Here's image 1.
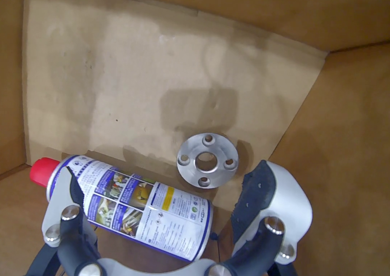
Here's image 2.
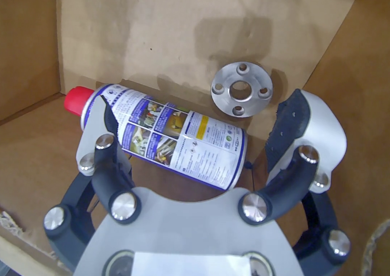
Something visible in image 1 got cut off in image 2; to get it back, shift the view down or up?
up

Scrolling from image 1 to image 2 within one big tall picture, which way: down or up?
down

